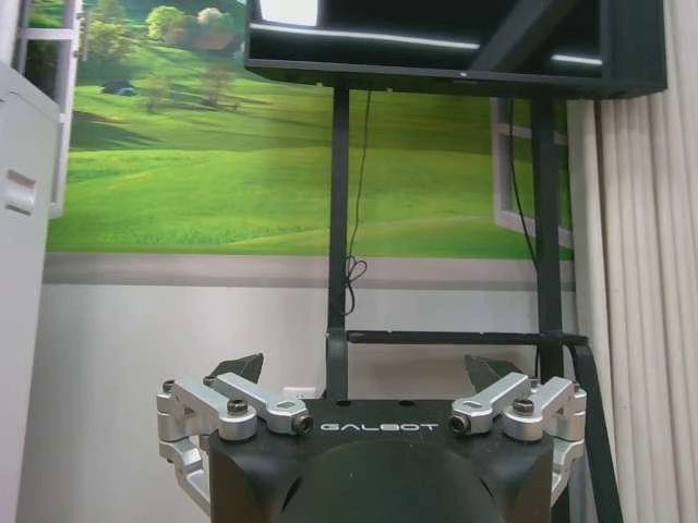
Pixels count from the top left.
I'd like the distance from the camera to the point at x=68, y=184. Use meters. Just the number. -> 1.140
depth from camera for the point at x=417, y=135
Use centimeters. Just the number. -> 117.9
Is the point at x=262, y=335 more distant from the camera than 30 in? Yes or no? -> Yes
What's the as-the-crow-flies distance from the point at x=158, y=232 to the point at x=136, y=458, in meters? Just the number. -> 0.582
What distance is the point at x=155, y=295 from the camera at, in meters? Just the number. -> 1.116
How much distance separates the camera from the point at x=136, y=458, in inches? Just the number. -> 42.2
